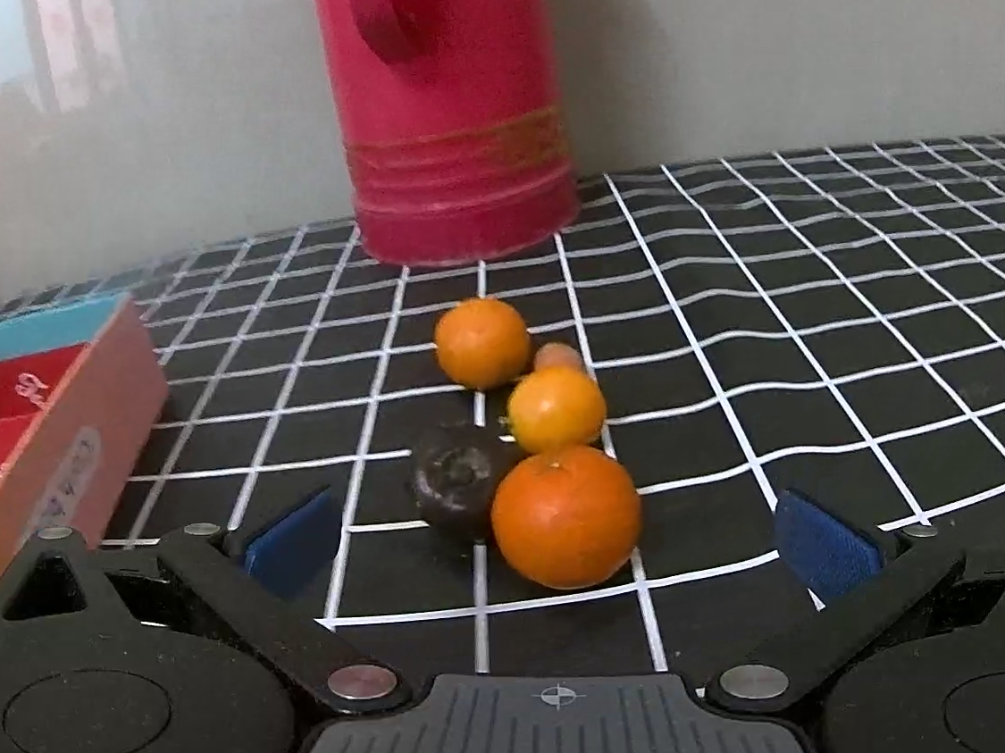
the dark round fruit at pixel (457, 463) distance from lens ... 20 cm.
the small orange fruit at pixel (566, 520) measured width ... 4 cm.
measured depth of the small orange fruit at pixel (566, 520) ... 17 cm.
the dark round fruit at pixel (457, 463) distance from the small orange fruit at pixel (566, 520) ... 4 cm.
